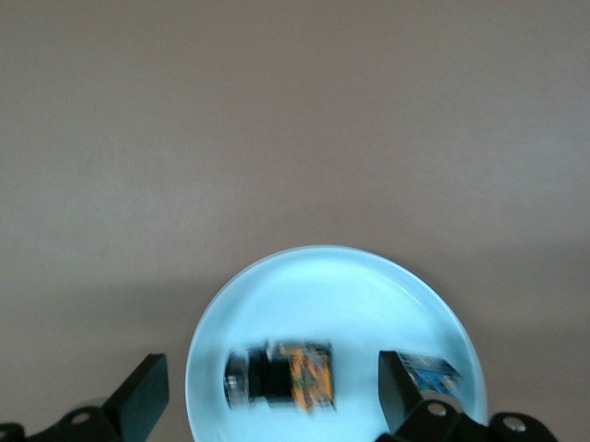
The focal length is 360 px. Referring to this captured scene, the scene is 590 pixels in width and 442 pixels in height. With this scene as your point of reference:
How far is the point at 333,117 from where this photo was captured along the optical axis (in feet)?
0.796

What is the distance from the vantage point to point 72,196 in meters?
0.269

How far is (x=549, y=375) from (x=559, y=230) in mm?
90

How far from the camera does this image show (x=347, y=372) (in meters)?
0.231

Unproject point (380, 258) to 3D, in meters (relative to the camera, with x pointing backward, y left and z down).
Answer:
(-0.217, -0.050, 0.020)

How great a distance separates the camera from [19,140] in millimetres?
276

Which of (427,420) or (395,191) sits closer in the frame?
(427,420)

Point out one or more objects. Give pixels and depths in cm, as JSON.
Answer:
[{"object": "orange switch", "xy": [287, 376], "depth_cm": 21.9}]

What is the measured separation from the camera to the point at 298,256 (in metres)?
0.228

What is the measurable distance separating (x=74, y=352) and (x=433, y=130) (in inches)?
11.88

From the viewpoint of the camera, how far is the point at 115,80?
0.874 ft

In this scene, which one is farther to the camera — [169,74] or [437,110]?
[169,74]

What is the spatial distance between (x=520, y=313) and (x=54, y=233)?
1.088 feet

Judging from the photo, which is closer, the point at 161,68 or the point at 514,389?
the point at 514,389

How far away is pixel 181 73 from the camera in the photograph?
0.259 m

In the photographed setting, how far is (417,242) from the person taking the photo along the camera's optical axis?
9.15 inches

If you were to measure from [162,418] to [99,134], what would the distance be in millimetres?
214

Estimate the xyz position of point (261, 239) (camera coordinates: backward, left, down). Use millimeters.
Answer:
(-247, 25, 10)
